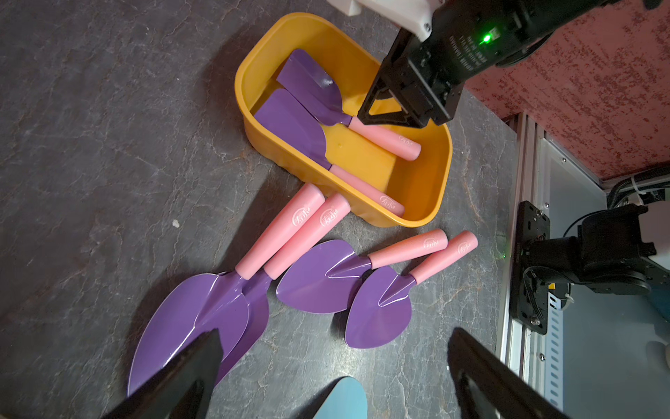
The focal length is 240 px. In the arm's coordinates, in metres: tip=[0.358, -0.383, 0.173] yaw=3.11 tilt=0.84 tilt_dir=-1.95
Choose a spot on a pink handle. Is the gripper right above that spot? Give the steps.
Pink handle: pixel (308, 199)
Where the gripper would land: (276, 309)
Offset right in the image ≈ 0.015 m
Offset up in the image ≈ 0.093 m
Image right, in the arm's axes = (cos(yaw), sin(yaw)) = (cos(3.11), sin(3.11)) = (-1.000, 0.032)
Image up, in the arm's axes = (-sin(yaw), cos(yaw)) = (-0.032, -1.000)
Move = offset right × image right + offset up × image up = 0.015 × (-1.000, 0.032) + 0.093 × (-0.032, -1.000) = (-0.018, -0.093) m
Target = tip + move = (0.358, -0.383) + (-0.018, -0.093) = (0.340, -0.476) m
Length of the move = √((-0.018)² + (-0.093)²) = 0.095 m
Lined up (within 0.02 m)? 0.095 ≥ 0.02, so no
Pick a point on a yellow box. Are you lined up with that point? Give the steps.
Yellow box: pixel (412, 182)
Where the gripper would land: (276, 309)
Offset right in the image ≈ 0.167 m
Offset up in the image ≈ 0.145 m
Image right, in the arm's axes = (cos(yaw), sin(yaw)) = (cos(3.11), sin(3.11)) = (-1.000, 0.032)
Image up, in the arm's axes = (-sin(yaw), cos(yaw)) = (-0.032, -1.000)
Move = offset right × image right + offset up × image up = 0.167 × (-1.000, 0.032) + 0.145 × (-0.032, -1.000) = (-0.172, -0.140) m
Target = tip + move = (0.358, -0.383) + (-0.172, -0.140) = (0.186, -0.523) m
Length of the move = √((-0.172)² + (-0.140)²) = 0.222 m
Lined up (within 0.02 m)? 0.222 ≥ 0.02, so no
